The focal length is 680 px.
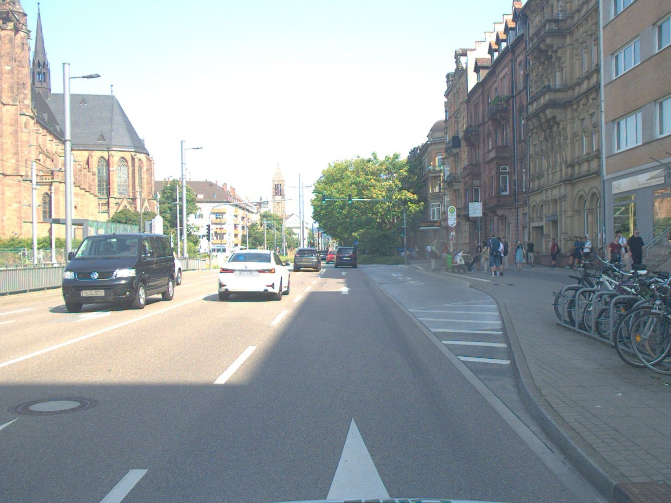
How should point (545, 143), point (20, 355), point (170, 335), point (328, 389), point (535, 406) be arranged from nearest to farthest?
point (535, 406) → point (328, 389) → point (20, 355) → point (170, 335) → point (545, 143)

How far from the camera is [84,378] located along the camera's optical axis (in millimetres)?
7932

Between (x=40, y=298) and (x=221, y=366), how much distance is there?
56.3 feet

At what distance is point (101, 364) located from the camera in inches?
353

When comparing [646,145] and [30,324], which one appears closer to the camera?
[30,324]

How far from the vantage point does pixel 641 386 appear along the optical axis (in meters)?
6.67

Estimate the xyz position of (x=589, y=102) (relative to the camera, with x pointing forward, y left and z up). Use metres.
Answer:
(36.04, -13.68, 7.71)

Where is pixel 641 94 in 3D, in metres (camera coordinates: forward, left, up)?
(29.39, -13.51, 6.61)

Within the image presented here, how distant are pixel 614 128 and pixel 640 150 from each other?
11.4 ft

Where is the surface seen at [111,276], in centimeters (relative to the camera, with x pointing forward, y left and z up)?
(1736, 565, -61)

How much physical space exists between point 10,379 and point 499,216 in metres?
49.7

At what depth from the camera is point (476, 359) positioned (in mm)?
9306

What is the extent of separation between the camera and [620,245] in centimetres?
2551

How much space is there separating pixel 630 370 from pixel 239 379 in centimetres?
444

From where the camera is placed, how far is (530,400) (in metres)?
6.70

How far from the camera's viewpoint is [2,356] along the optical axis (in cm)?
978

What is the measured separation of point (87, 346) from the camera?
1048 centimetres

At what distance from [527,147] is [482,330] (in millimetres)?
38062

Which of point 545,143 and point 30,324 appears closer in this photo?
point 30,324

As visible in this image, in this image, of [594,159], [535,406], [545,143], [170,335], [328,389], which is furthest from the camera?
[545,143]

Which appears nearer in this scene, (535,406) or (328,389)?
(535,406)

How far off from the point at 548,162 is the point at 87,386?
1534 inches

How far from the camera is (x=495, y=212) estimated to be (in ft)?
179
